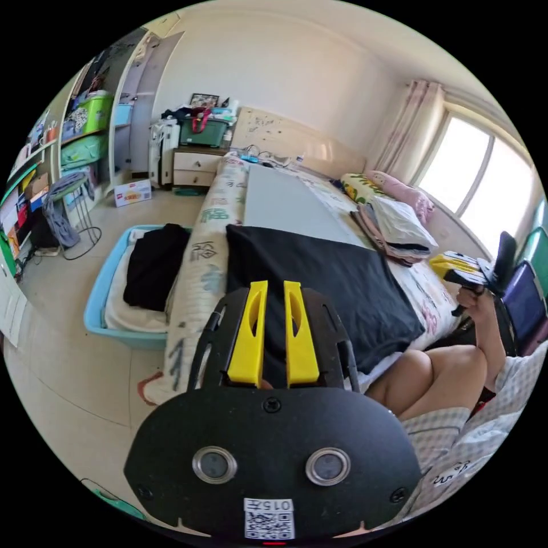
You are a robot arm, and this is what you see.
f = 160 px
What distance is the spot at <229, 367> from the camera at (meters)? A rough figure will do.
That's 0.06 meters.

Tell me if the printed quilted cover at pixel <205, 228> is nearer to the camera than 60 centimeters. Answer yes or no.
yes

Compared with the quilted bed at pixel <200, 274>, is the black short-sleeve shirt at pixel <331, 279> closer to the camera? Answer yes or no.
no

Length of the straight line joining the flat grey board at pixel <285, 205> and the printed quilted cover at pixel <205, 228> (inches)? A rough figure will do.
13 inches

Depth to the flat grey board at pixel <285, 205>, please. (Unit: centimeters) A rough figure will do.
Depth: 58 centimeters.

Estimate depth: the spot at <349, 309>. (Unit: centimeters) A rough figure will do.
Roughly 29 centimeters from the viewpoint.

